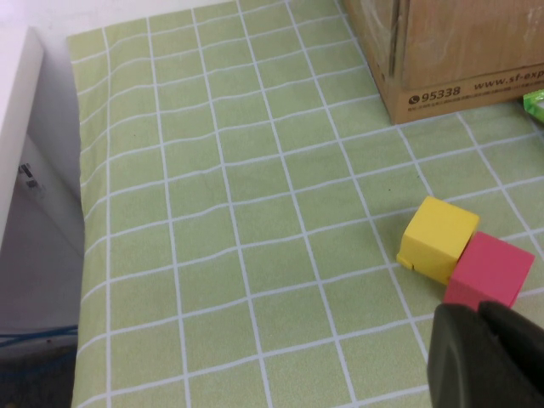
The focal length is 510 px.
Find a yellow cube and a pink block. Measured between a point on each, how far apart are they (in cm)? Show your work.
Yellow cube: at (437, 235), depth ~ 31.8 cm
Pink block: at (491, 269), depth ~ 30.0 cm
Difference across the image ~ 3.2 cm
Depth difference = 31.8 - 30.0 = 1.8 cm
Straight-line distance = sqrt(difference across the image**2 + depth difference**2) = sqrt(3.2**2 + 1.8**2) = 3.7 cm
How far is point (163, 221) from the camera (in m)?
0.396
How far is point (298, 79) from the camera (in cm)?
47.6
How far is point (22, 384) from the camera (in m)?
1.147
